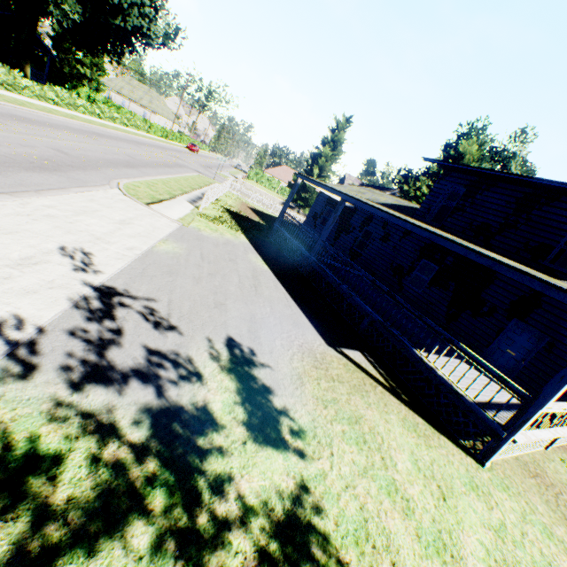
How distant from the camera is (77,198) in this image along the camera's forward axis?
366 inches

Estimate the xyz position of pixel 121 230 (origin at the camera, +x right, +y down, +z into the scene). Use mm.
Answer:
(-4986, -1626, 8742)

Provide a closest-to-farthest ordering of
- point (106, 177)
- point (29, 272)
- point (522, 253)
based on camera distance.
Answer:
point (29, 272), point (522, 253), point (106, 177)

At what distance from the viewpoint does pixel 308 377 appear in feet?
21.7

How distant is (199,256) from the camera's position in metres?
10.0

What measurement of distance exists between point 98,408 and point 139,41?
121 feet

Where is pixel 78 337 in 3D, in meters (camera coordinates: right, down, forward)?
(-3.29, 0.86, 4.55)

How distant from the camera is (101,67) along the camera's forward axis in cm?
4481

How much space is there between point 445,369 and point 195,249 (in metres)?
9.31

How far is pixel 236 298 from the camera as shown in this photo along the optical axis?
8523mm

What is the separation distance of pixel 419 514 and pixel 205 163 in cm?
5252

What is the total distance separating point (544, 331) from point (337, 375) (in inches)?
338

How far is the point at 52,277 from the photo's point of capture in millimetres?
5430

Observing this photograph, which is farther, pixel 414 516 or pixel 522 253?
pixel 522 253

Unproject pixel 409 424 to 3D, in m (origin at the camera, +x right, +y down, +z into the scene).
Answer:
(3.07, 3.44, 6.90)

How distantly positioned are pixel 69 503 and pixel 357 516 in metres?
3.64

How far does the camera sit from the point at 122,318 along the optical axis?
17.7 ft

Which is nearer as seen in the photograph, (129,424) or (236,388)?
(129,424)

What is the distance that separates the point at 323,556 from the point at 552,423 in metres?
8.51

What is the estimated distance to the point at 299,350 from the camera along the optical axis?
7.55 metres

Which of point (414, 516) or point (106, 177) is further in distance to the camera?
point (106, 177)

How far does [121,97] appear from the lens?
64375mm

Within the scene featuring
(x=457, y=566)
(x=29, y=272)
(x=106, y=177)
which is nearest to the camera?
(x=457, y=566)
